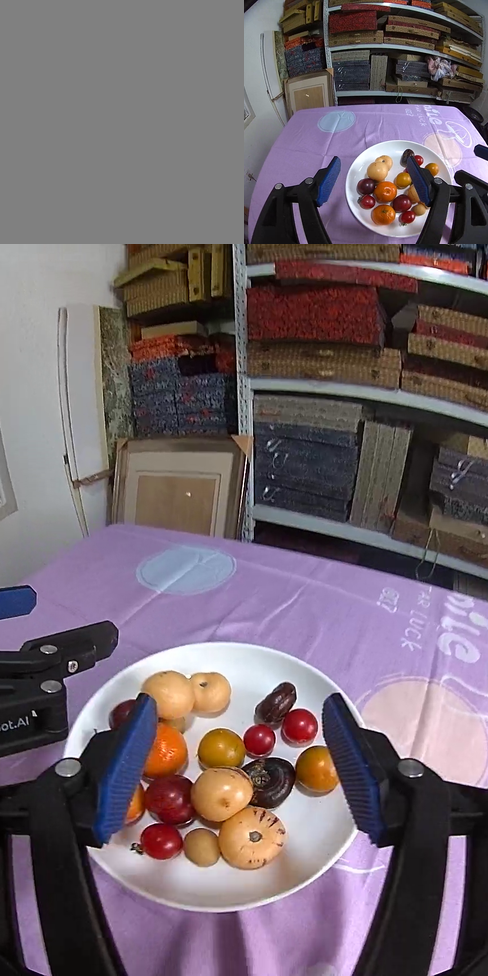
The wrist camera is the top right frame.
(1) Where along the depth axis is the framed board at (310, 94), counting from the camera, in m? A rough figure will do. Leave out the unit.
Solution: 1.14
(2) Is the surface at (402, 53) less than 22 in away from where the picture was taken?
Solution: nope
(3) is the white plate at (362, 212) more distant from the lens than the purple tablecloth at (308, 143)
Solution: nope
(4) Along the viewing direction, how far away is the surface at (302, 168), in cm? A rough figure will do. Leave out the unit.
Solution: 30
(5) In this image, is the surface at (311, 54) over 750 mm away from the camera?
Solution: yep
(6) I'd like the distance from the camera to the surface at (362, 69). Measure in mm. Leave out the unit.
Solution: 1126
